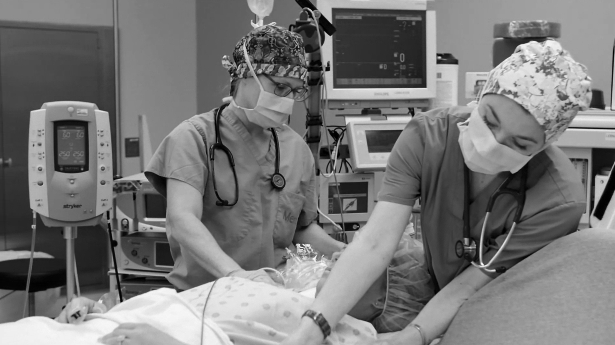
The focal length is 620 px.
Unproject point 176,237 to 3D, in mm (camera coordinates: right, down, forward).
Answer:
(-368, 182, 1737)

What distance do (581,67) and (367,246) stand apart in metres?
0.58

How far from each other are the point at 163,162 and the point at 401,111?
1708 mm

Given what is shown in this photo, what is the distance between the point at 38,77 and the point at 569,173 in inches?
131

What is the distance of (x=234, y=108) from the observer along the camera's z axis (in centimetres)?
191

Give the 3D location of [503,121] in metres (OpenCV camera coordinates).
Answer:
(0.41, -0.11, 1.28)

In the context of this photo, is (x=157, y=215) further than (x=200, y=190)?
Yes

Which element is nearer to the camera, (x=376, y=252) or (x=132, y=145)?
(x=376, y=252)

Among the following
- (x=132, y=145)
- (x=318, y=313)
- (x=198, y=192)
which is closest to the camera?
(x=318, y=313)

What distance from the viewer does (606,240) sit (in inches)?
50.6

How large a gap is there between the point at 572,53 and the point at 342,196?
5.29 ft

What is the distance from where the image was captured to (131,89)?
4.00 metres

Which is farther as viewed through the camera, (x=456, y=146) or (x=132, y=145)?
(x=132, y=145)

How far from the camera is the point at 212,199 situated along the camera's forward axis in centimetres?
185

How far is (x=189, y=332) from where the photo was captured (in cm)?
123

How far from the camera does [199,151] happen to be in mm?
1822

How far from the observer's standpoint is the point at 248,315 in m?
1.28

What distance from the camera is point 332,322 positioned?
125 cm

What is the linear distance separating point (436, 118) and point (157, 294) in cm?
76

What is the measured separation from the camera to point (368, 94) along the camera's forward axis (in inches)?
98.8

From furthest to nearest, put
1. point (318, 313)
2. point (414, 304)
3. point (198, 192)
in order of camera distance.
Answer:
point (198, 192) → point (414, 304) → point (318, 313)

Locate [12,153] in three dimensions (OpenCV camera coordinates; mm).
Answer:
(-1780, -116, 3719)

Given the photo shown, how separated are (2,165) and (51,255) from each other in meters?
0.65
